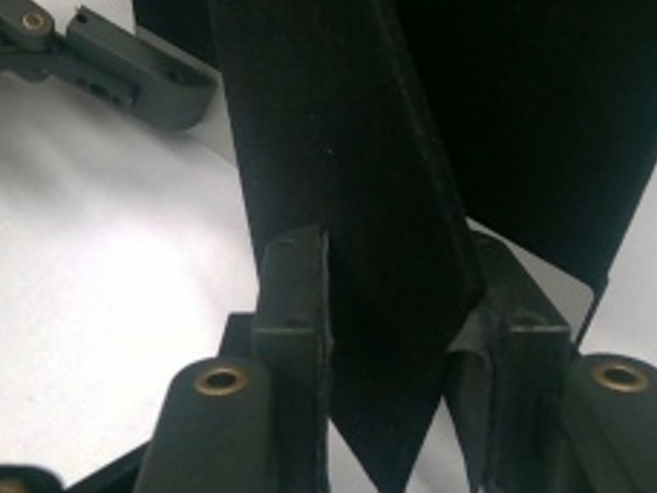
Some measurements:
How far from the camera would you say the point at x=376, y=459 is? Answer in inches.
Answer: Depth: 3.9 in.
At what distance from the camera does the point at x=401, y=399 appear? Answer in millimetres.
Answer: That's 90 mm.
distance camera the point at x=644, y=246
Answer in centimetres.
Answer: 14.4 cm from the camera.
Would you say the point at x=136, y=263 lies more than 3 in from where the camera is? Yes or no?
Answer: yes
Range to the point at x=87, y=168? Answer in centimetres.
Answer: The depth is 19.7 cm.
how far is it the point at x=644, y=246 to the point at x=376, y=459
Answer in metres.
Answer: Around 0.087 m, point to point.
